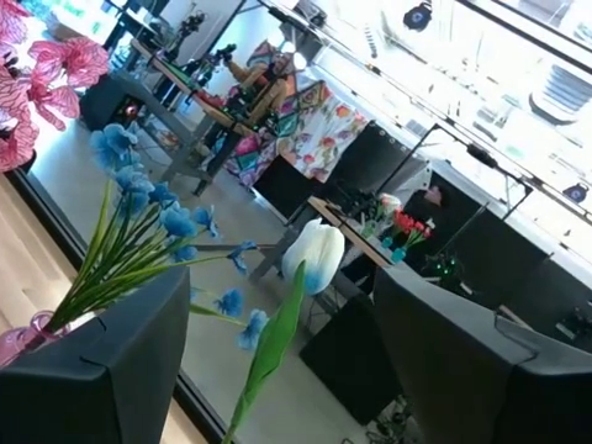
Input: Estimate how much forward motion is left before the fingertips draw level with the leaf @ (276, 337). Answer in cm.
Output: 11.4
Input: The leaf @ (276, 337): does the gripper go up or down in its camera picture to point straight at it?
Output: down
